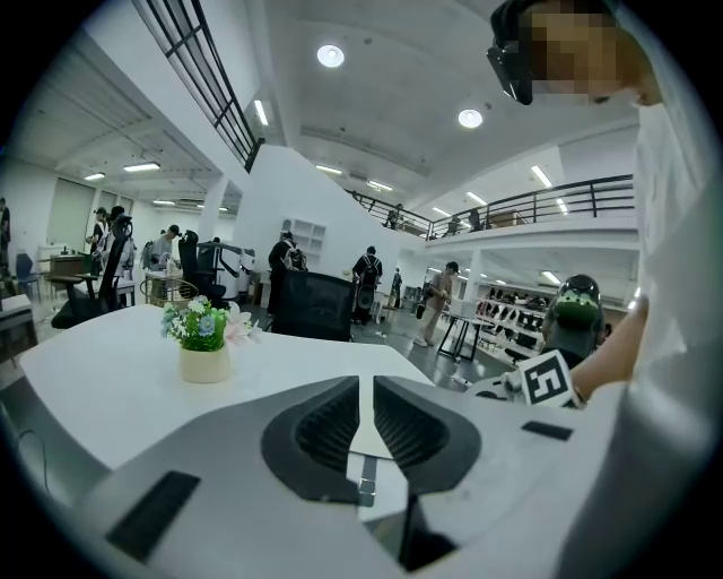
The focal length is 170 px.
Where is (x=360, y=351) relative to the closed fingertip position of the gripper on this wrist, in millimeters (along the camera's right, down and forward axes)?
(-13, 198, 562)

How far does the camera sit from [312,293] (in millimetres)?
1079

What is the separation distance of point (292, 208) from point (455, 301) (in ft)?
12.410

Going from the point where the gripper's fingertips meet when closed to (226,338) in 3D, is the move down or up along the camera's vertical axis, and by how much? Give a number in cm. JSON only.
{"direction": "down", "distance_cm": 4.2}

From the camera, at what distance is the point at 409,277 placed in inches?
233.33

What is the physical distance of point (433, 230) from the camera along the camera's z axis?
590.2 cm

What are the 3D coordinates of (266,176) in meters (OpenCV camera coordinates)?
(-2.233, -2.627, 3.206)

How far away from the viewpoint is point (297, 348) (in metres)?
0.566

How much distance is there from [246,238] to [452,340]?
517.7 centimetres

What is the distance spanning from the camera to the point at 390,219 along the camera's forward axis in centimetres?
589.3

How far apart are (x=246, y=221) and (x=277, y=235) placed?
848 millimetres

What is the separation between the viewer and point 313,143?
5.405 metres

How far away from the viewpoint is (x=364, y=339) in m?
2.763

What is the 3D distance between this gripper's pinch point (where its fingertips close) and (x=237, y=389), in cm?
38.5

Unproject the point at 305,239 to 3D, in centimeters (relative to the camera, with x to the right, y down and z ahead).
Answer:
(-122.4, -109.8, 348.6)

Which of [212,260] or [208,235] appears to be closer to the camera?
[212,260]

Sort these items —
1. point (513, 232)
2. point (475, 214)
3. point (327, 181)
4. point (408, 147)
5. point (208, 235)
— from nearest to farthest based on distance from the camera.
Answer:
point (208, 235), point (513, 232), point (327, 181), point (475, 214), point (408, 147)

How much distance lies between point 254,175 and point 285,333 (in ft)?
13.830

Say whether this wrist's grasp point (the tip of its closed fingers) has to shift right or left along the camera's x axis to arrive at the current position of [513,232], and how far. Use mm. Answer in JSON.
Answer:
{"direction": "right", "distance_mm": 3132}

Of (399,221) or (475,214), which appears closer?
(475,214)

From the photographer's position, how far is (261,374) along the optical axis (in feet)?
1.239

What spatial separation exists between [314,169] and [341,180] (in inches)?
172.74

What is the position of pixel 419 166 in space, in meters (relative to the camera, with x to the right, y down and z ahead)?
(2.275, -4.887, 5.681)

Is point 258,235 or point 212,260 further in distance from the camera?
point 258,235

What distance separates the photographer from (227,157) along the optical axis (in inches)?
84.48

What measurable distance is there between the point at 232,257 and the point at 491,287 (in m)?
5.790

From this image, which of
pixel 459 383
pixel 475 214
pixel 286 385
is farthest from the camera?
pixel 475 214
